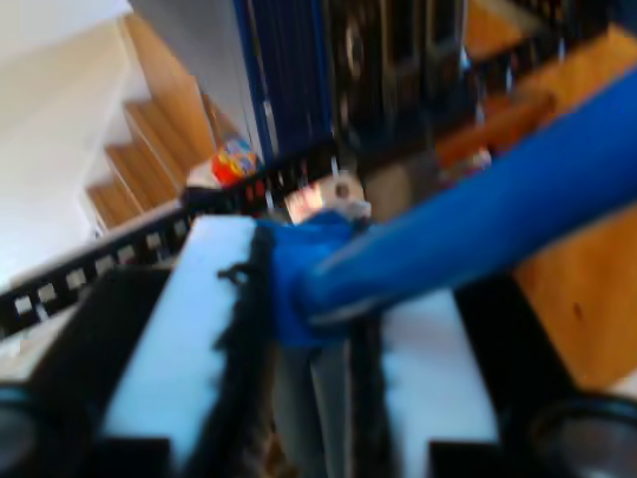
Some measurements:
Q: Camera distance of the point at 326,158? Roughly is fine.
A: 42 centimetres
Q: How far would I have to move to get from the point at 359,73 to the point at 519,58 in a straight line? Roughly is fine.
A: 16 centimetres
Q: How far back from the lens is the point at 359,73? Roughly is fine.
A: 39 centimetres
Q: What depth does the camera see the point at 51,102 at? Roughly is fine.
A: 316 centimetres
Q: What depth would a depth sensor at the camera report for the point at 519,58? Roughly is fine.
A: 49 centimetres
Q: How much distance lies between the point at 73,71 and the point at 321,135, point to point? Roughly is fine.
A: 301 centimetres
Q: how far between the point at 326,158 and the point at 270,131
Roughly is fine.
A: 4 centimetres
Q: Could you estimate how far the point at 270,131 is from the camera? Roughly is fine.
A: 39 centimetres
